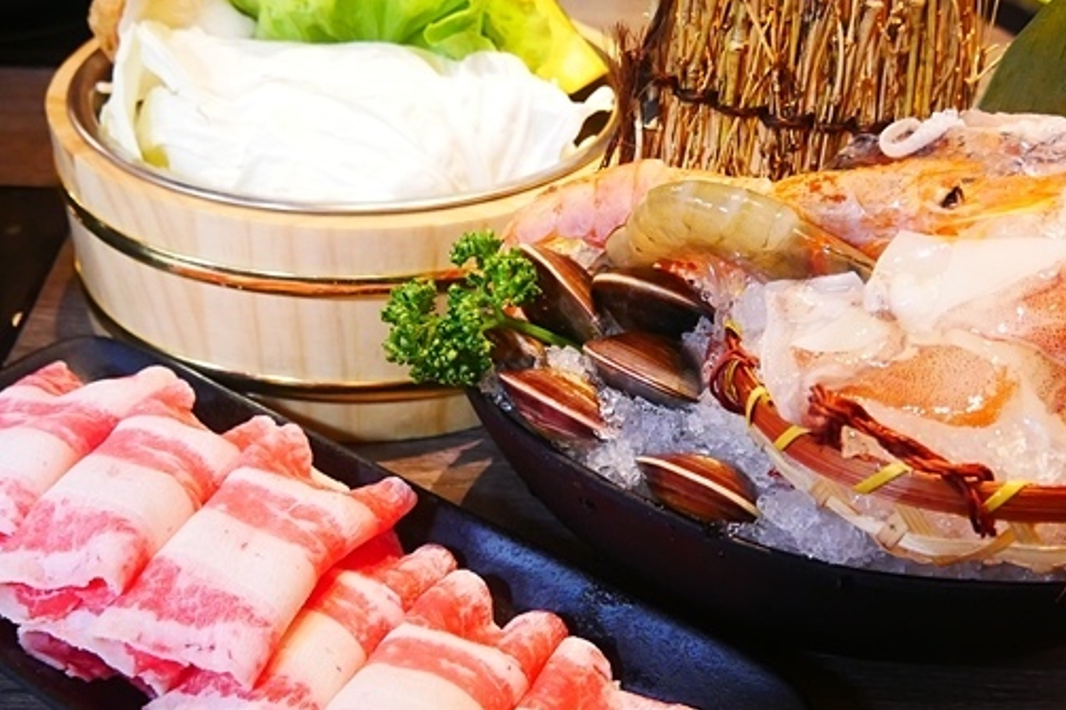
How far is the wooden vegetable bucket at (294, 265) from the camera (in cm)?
59.7
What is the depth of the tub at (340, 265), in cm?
59.7
